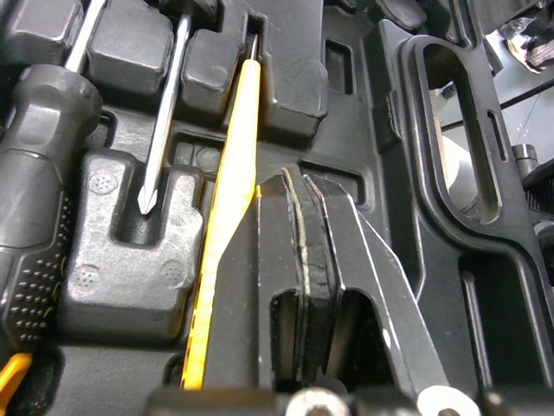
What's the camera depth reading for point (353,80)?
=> About 16.2 cm
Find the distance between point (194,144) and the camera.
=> About 11.9 cm
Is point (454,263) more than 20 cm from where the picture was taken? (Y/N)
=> N
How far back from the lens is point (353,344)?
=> About 6.1 cm
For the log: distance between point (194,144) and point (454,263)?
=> About 10.5 cm
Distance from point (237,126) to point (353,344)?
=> About 7.9 cm
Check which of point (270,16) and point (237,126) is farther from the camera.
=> Point (270,16)
